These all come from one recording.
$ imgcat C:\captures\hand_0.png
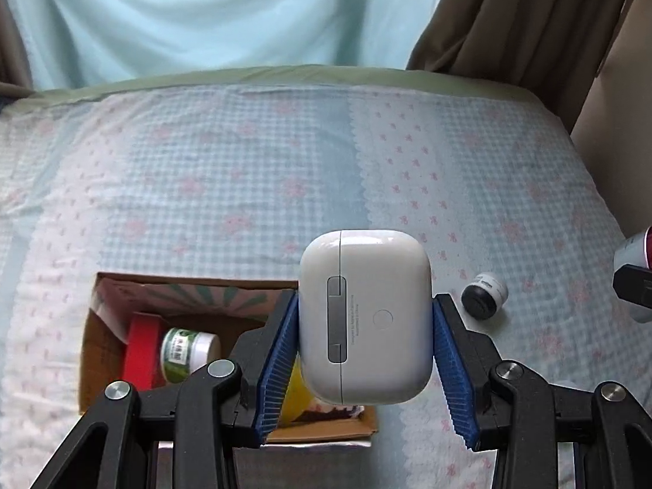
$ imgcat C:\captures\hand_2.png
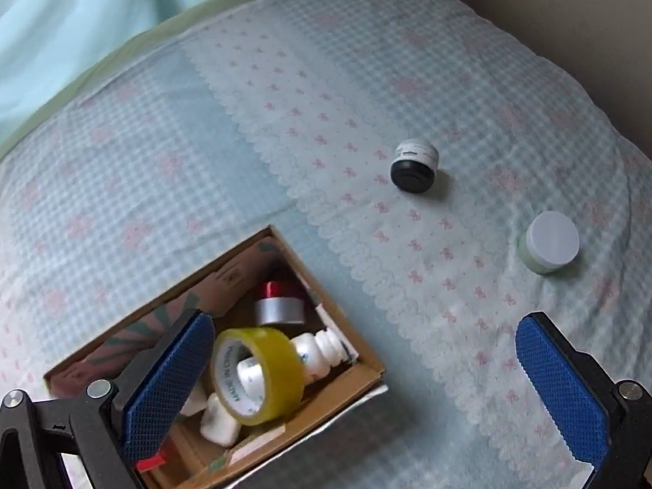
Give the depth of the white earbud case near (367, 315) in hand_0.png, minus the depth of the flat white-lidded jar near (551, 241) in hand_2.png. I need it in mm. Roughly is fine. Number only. -283
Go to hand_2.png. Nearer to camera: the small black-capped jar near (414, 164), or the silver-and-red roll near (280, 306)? silver-and-red roll
